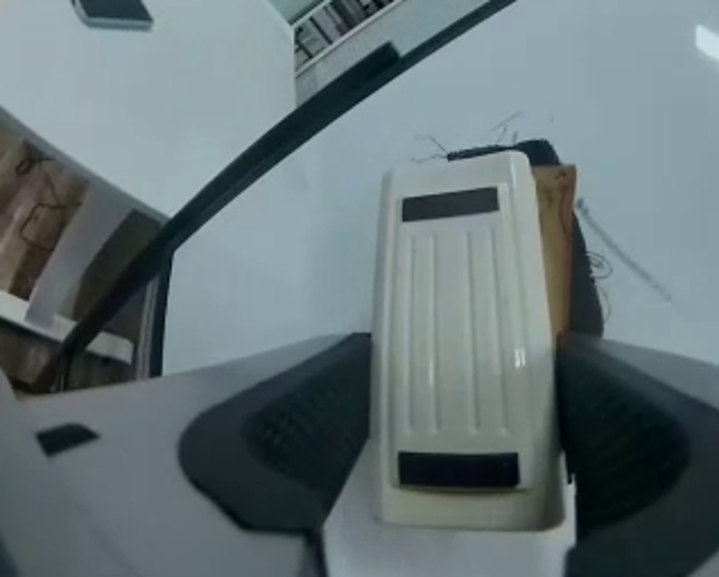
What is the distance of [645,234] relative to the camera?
0.365 ft

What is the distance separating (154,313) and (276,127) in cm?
22.1

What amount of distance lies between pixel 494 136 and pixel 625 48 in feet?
0.341

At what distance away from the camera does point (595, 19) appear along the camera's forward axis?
0.143m

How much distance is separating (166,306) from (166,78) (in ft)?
1.274

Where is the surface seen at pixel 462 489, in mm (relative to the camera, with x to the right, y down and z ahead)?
(24, 55, 88)

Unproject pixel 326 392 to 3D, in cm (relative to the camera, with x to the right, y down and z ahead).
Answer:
(-0.8, 2.5, 8.9)

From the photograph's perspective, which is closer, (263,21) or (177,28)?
(177,28)

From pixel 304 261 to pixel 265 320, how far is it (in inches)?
1.89

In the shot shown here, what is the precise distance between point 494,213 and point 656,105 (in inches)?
5.07

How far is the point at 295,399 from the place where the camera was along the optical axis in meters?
0.078

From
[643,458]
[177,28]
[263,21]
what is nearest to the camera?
[643,458]

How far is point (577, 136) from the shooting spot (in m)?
0.139

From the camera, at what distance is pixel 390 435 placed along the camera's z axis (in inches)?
3.96

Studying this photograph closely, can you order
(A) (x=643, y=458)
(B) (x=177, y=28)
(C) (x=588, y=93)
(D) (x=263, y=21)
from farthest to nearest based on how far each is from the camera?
(D) (x=263, y=21) → (B) (x=177, y=28) → (C) (x=588, y=93) → (A) (x=643, y=458)

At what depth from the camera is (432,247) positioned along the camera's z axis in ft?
0.332

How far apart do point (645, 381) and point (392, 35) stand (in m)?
1.099

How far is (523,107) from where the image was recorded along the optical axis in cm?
16.4

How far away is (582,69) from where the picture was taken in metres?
0.144

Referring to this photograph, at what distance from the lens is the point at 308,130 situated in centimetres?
29.2

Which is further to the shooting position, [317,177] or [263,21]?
[263,21]

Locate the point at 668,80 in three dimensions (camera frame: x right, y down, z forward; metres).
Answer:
(0.161, -0.101, 0.108)
